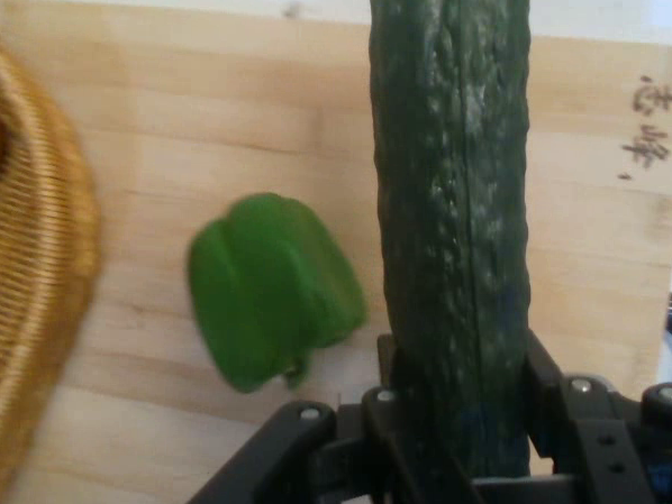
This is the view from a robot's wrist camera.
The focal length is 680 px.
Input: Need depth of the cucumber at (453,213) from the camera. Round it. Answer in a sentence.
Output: The distance from the camera to the cucumber at (453,213) is 15cm.
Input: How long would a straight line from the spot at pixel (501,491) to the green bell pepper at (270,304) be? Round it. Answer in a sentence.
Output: The spot at pixel (501,491) and the green bell pepper at (270,304) are 19cm apart.
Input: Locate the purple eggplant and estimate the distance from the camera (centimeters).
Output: I don't see a purple eggplant.
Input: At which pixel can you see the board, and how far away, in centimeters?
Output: (145,124), 36cm
